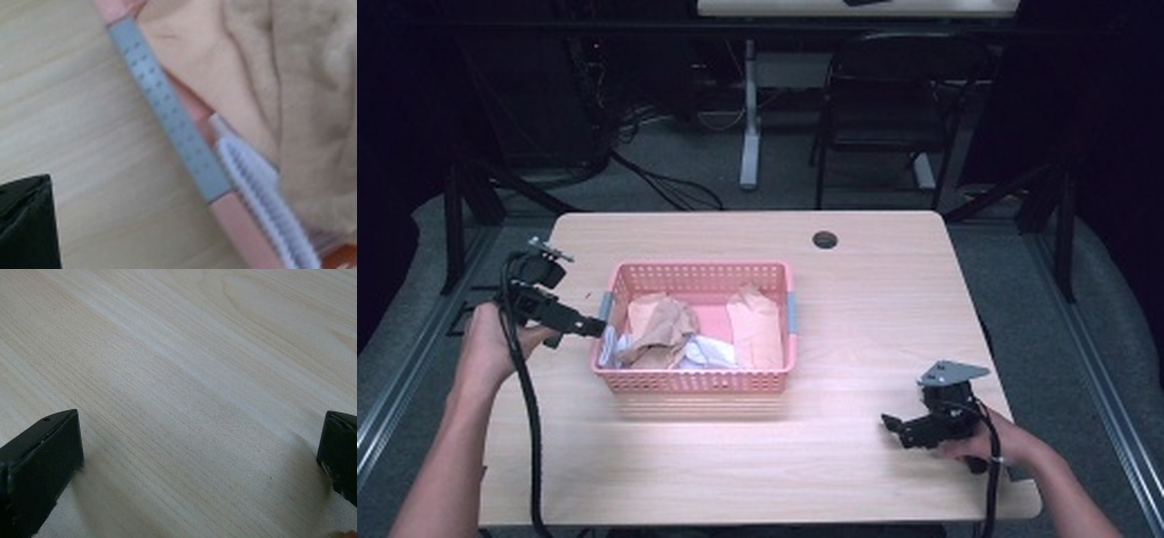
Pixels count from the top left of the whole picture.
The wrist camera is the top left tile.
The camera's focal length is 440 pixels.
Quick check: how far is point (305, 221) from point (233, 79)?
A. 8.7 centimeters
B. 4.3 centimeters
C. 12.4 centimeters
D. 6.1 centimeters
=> A
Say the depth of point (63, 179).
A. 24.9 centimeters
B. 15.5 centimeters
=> A
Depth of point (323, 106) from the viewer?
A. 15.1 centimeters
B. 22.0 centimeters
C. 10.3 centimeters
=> B
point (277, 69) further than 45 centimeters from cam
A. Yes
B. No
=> B
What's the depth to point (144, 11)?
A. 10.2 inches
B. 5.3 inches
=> A
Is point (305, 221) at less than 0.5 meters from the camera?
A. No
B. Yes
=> B
